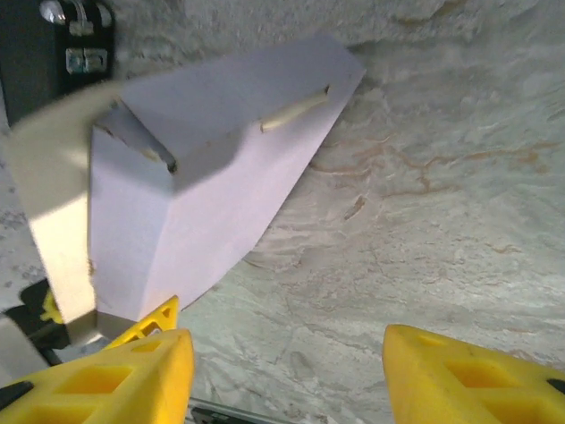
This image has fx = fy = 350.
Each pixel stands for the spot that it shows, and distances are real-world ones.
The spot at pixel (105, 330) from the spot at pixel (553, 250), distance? 261 mm
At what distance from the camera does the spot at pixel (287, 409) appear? 379 mm
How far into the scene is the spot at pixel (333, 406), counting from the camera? 321 mm
